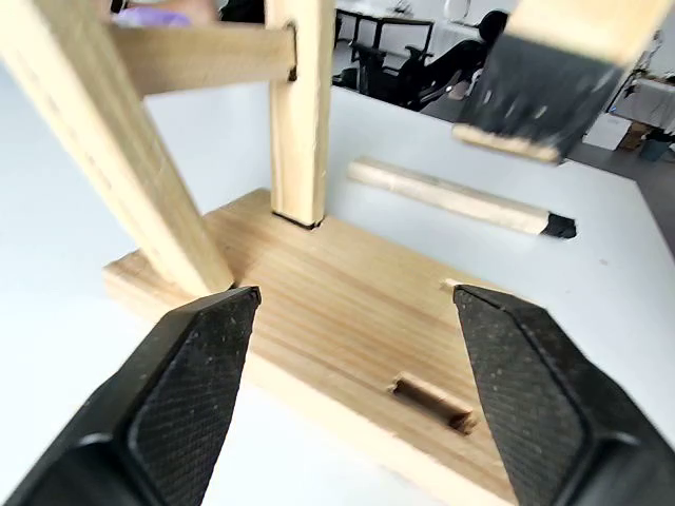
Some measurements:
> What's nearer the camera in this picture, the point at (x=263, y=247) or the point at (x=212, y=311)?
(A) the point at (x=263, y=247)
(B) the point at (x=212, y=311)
B
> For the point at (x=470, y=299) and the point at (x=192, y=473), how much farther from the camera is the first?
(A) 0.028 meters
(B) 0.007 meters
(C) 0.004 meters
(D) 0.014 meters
A
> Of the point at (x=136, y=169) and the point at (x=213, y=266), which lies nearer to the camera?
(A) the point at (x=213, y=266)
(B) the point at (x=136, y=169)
B
